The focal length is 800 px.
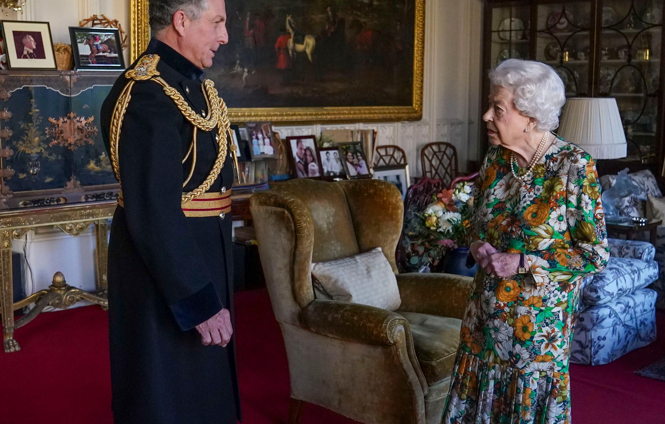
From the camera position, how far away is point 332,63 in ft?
23.0

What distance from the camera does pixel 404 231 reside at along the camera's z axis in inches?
185

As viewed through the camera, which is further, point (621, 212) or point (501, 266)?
point (621, 212)

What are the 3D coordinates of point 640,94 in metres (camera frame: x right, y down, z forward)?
(2.66, -1.01, 6.83)

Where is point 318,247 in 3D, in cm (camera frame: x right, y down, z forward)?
(-6, 15, 336)

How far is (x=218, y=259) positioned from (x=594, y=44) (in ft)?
18.8

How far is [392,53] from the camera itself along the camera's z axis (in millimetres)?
7448

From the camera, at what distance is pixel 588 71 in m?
7.14

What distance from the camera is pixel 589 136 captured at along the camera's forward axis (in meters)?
4.87

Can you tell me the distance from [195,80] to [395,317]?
1244 mm

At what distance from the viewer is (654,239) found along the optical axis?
17.6 feet

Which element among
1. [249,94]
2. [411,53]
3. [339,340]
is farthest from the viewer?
[411,53]

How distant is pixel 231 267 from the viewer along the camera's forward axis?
231cm

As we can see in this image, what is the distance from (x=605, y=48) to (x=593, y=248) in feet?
17.5

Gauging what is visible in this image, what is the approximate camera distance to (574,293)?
2.33 meters

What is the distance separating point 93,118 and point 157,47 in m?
2.83

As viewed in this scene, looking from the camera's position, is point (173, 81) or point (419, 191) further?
point (419, 191)

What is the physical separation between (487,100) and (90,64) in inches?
184

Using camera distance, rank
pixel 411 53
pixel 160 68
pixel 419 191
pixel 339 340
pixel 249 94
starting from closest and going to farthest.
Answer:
pixel 160 68 → pixel 339 340 → pixel 419 191 → pixel 249 94 → pixel 411 53

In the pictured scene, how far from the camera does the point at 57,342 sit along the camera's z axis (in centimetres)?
473

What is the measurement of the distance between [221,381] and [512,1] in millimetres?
6330

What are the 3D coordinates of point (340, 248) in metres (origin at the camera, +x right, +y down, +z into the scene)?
(0.03, 0.16, 3.45)

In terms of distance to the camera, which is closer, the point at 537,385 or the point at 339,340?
the point at 537,385
